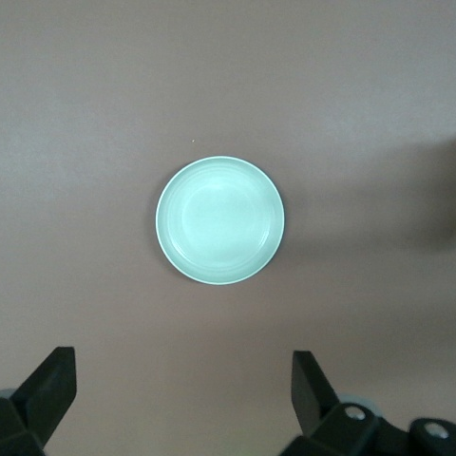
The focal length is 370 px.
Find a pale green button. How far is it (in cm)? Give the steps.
Position in the image: (219, 214)
Edge pixels: (156, 220), (283, 220)
Apparent span = 283 − 156 = 127 px
Real span ≈ 18.3 cm
Distance from the camera = focal length × real span ÷ apparent span = 370 × 18.3 ÷ 127 = 53.3 cm
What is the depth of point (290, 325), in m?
0.568
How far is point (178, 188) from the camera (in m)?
0.530
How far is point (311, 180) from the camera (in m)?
0.537
